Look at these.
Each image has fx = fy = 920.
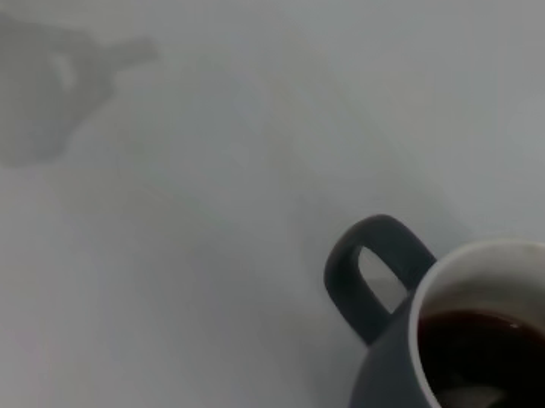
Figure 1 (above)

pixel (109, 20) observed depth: 43cm
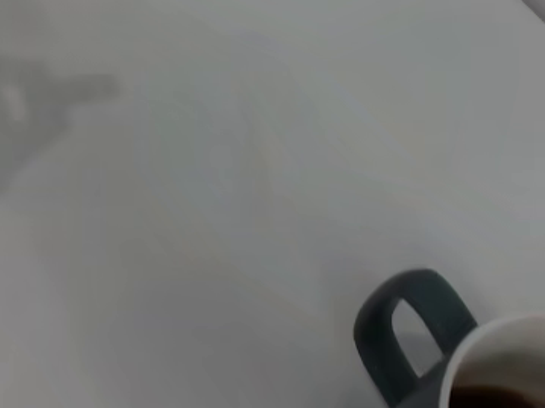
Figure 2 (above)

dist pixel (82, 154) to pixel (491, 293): 17cm
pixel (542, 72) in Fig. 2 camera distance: 45cm
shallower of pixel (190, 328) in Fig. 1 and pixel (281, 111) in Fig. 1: pixel (190, 328) in Fig. 1
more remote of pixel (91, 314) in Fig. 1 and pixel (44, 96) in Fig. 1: pixel (44, 96) in Fig. 1
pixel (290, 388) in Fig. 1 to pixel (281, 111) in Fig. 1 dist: 13cm
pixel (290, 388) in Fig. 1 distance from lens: 34cm
